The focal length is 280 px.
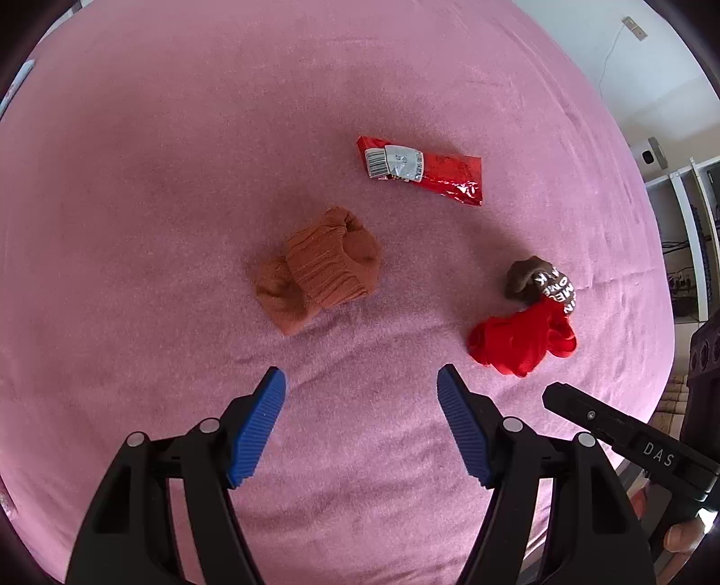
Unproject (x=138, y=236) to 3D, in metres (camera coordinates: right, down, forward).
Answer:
(-0.163, -0.048, 0.152)

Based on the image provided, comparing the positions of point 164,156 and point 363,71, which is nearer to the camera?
point 164,156

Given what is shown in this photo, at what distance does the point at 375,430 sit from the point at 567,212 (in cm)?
30.5

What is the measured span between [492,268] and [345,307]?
124 millimetres

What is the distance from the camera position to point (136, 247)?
0.497 ft

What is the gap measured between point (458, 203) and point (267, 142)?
15.8cm

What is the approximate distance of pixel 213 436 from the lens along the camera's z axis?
0.221ft

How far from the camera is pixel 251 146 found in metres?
0.174

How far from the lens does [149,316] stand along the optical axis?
152 mm

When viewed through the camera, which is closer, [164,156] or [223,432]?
[223,432]

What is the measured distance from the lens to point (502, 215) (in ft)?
0.706

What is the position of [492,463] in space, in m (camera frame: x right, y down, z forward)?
(0.037, 0.046, 0.063)

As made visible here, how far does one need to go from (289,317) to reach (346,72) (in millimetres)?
230

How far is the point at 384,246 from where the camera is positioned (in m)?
0.189

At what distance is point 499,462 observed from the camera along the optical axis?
0.062m

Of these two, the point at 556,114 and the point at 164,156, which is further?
the point at 556,114

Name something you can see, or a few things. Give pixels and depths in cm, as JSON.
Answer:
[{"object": "red foil wrapper", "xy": [421, 169], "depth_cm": 17.7}, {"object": "orange rolled sock", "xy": [321, 268], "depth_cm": 15.0}, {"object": "red sock", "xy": [524, 340], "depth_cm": 16.9}, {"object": "pink bed cover", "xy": [181, 135], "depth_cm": 16.1}]

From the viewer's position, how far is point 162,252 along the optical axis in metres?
0.157
